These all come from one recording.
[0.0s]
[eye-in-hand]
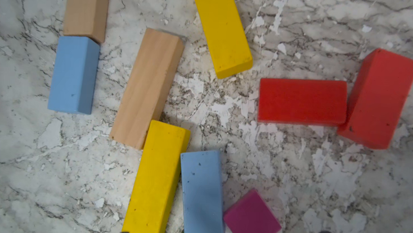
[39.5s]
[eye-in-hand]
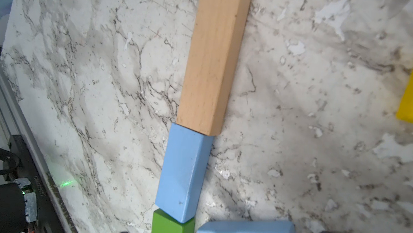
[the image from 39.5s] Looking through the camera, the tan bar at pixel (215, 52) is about 5 inches away.
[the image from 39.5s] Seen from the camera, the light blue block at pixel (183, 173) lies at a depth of 5 inches.
